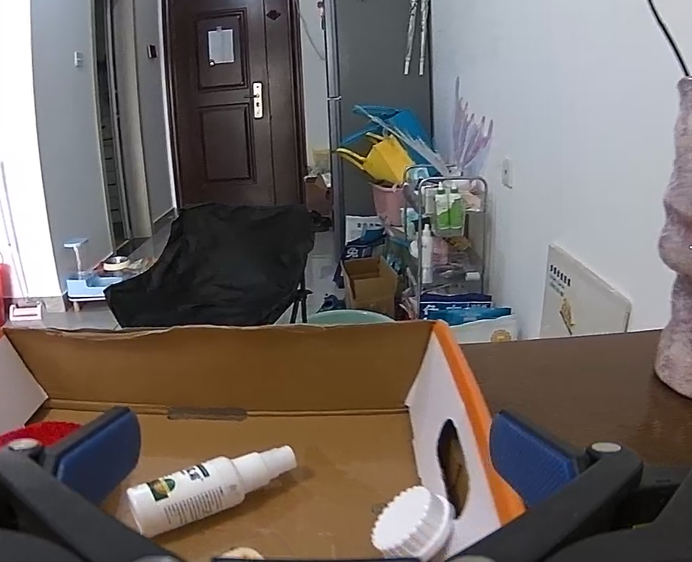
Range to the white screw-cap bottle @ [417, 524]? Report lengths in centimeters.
21.8 centimeters.
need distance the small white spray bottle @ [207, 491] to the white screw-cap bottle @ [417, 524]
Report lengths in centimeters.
10.7 centimeters.
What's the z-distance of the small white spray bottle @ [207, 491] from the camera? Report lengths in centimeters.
25.3 centimeters.
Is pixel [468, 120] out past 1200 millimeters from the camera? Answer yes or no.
Yes.
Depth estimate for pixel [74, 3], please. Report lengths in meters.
2.483 meters.
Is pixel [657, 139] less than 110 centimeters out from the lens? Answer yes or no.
Yes.
